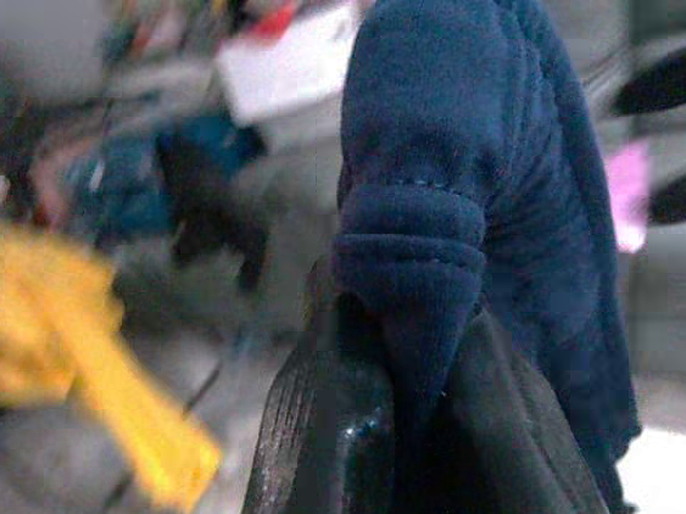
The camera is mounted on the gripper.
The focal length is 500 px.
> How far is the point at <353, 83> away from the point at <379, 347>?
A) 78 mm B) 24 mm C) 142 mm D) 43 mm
D
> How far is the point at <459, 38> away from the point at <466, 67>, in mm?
6 mm
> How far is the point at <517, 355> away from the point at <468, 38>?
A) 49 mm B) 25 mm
A
